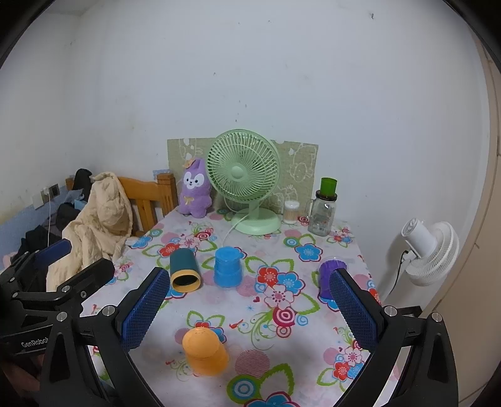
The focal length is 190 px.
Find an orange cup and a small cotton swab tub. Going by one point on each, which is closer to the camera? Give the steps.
Orange cup: at (204, 351), depth ≈ 20.7 cm
Small cotton swab tub: at (291, 212), depth ≈ 67.2 cm
Depths: 20.7 < 67.2
Answer: orange cup
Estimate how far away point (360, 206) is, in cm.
68.8
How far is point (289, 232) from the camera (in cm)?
64.0
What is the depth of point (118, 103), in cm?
66.6
